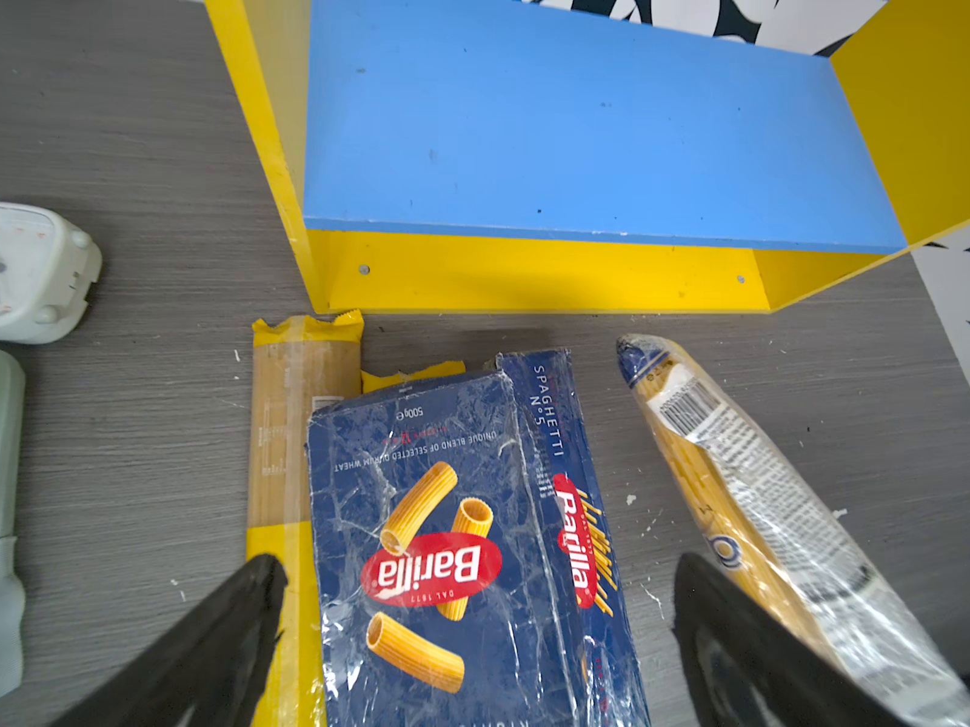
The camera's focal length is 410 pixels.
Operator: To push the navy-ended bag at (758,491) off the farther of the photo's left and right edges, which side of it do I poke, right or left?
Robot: right
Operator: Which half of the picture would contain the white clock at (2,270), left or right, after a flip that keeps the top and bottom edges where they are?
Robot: right
